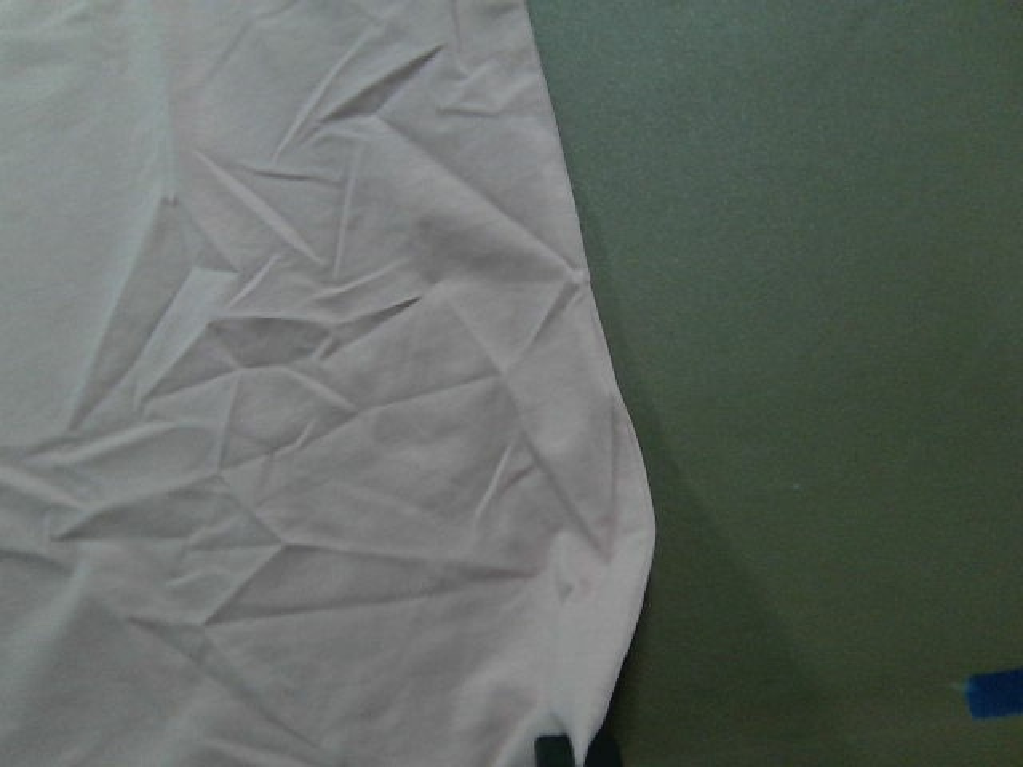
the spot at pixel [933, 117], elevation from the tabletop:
0.000 m
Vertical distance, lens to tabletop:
0.196 m
